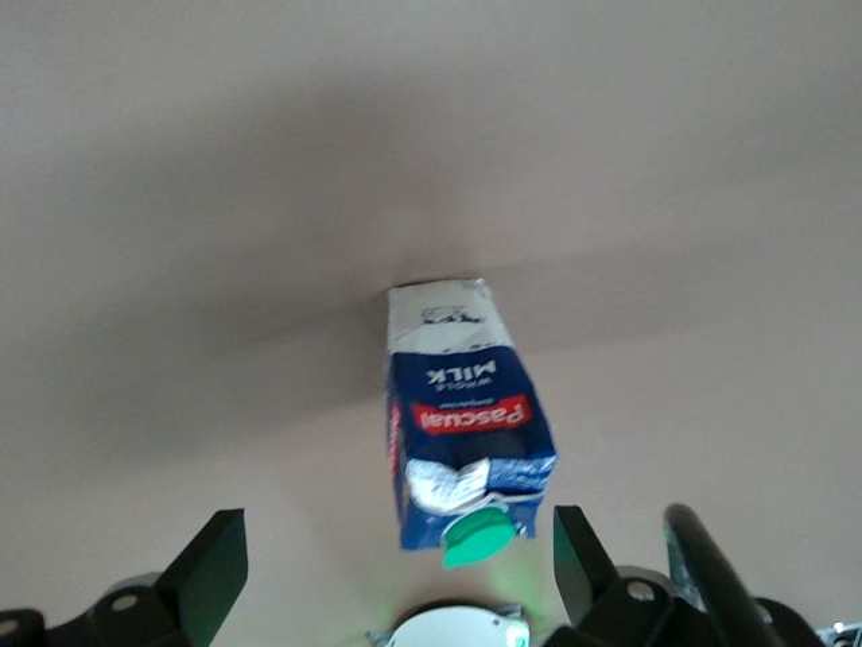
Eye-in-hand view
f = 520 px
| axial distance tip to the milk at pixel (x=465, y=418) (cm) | 8.2 |
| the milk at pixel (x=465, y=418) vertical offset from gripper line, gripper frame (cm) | up by 0.7 |
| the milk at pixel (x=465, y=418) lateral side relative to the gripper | right |
